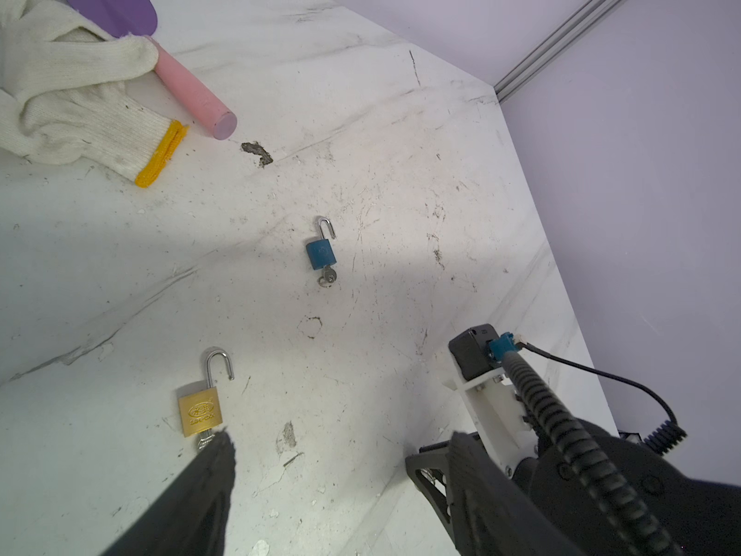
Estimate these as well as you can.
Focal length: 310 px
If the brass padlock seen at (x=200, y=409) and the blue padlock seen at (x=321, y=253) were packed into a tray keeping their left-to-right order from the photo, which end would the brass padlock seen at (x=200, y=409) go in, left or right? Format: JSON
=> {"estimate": "left"}
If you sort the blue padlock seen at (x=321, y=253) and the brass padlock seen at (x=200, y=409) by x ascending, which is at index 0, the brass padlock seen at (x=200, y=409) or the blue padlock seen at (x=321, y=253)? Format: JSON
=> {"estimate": "the brass padlock"}
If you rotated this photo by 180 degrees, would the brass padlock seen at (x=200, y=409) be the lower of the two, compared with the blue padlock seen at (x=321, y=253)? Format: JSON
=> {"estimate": "no"}
